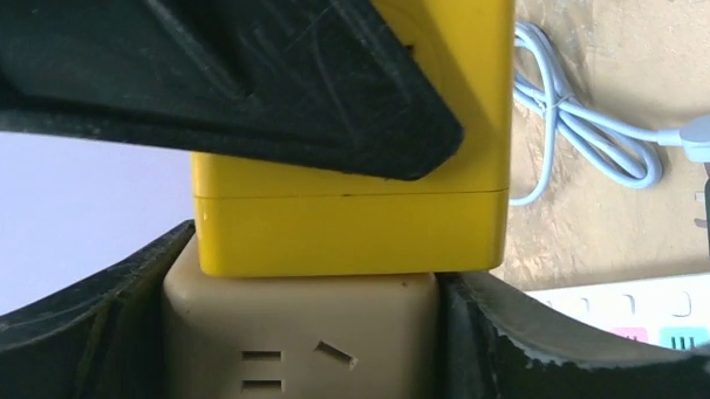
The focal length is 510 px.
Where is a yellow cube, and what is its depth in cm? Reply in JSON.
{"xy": [293, 221], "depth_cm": 9.1}
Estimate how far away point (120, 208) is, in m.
0.658
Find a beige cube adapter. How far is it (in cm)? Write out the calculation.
Location: (295, 351)
Opposite edges: (165, 332), (434, 332)
Size in the image = 434 - 165 = 269 px
Physical size ≈ 5.2 cm
Depth = focal length · physical size / size in the image = 510 · 5.2 / 269 = 9.9 cm
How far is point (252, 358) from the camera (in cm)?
9.5
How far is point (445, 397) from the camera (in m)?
0.102
